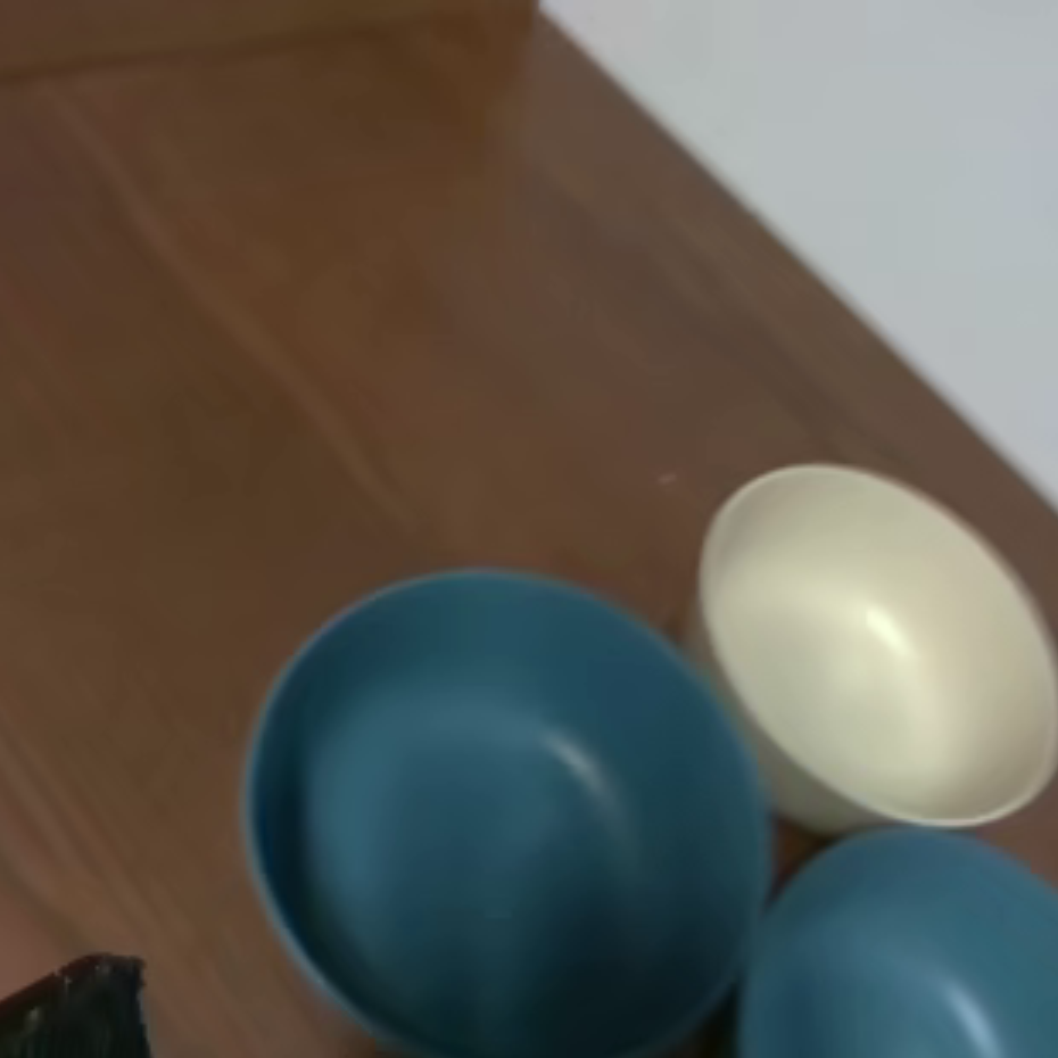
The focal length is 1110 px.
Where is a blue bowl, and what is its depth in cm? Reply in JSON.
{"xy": [506, 813], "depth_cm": 40.8}
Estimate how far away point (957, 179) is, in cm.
60.0
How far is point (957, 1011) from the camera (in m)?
0.43
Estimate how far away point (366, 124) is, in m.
0.59
